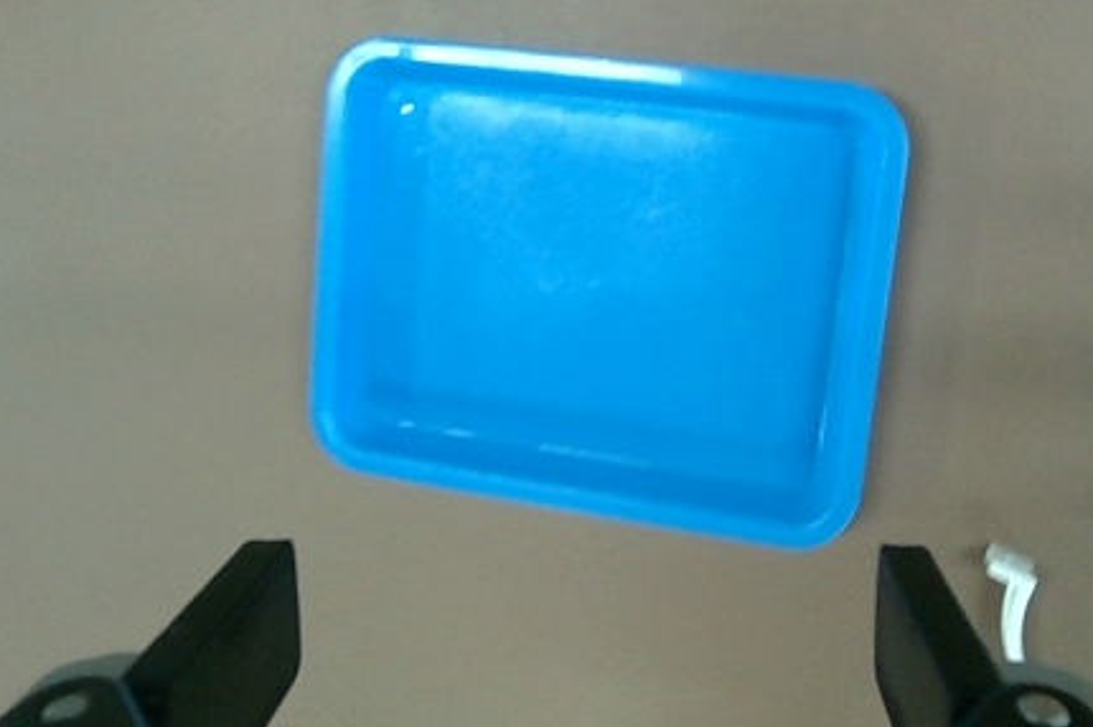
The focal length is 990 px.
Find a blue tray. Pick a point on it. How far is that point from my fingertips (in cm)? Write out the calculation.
Where the fingertips would meet: at (586, 602), depth ≈ 16.4 cm
Blue tray: at (603, 275), depth ≈ 58.8 cm
Ahead = object depth - fingertip depth = 58.8 - 16.4 = 42.4 cm
Right of the fingertips ≈ -1.6 cm
Down from the fingertips ≈ -3.5 cm
Distance = √(ahead² + right² + down²) = √(42.4² + (-1.6)² + (-3.5)²) = 42.6 cm
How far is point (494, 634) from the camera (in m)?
0.63
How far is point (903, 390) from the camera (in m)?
0.57
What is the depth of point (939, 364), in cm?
56.2
